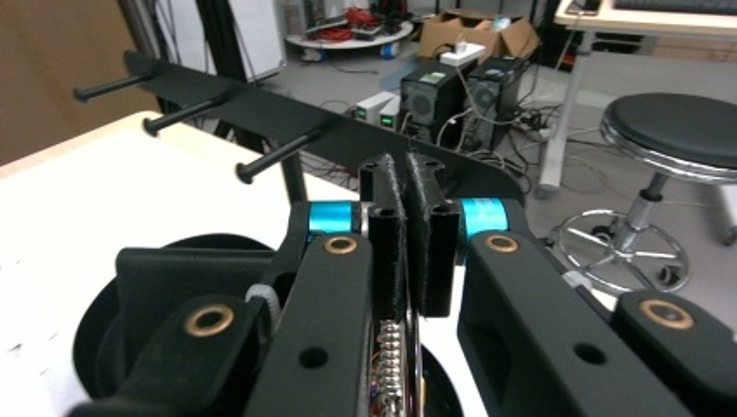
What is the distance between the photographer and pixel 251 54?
2169 mm

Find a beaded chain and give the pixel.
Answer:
(390, 365)

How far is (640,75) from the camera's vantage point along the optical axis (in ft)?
4.554

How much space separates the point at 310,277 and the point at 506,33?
97.65 inches

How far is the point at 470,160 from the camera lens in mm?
130

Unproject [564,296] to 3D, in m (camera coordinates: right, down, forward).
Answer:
(0.032, 0.014, 0.061)

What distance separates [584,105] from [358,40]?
1.510 metres

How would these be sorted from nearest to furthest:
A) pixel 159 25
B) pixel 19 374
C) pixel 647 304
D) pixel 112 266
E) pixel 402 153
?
1. pixel 647 304
2. pixel 402 153
3. pixel 19 374
4. pixel 112 266
5. pixel 159 25

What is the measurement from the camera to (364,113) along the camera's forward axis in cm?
174.7

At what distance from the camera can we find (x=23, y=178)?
48.7 centimetres

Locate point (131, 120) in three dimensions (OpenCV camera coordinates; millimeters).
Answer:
(-406, -150, 644)

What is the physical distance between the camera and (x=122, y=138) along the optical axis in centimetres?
56.6

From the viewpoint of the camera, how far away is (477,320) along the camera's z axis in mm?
75

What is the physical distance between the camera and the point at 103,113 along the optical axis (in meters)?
1.649

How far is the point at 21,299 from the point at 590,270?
1.238 meters

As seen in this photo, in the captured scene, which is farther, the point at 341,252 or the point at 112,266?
the point at 112,266

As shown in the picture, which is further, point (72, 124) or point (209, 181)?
point (72, 124)

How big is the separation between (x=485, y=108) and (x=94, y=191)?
4.674ft
